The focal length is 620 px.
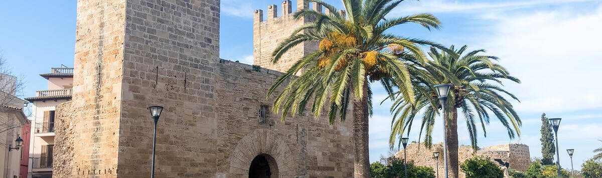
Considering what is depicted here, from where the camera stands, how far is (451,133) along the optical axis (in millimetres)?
17344

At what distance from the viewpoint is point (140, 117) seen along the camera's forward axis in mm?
13148

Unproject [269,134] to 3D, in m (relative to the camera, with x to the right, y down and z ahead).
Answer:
(-0.82, 1.20, 16.25)

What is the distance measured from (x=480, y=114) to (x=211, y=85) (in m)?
7.96

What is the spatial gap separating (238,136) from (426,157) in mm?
17041

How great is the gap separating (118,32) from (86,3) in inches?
68.5

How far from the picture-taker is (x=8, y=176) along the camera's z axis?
24.0 metres

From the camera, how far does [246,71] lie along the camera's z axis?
627 inches

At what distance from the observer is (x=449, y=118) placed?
55.1 ft

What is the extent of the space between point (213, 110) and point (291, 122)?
9.52ft

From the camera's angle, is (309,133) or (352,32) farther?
(309,133)

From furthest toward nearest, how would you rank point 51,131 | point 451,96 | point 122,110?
point 51,131 > point 451,96 > point 122,110

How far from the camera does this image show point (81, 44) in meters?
14.1

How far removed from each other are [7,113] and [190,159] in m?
11.2

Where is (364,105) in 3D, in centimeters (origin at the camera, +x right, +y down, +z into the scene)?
(135, 34, 1325)

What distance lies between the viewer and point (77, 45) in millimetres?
14266

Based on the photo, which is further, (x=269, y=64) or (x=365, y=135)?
(x=269, y=64)

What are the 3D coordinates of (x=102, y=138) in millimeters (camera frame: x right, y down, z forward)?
(-4207, 1040, 13125)

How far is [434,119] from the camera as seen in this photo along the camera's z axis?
59.3ft

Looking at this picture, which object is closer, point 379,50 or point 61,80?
point 379,50

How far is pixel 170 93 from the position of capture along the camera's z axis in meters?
13.8

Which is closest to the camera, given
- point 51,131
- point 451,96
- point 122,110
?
point 122,110

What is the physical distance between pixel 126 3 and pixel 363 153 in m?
5.95
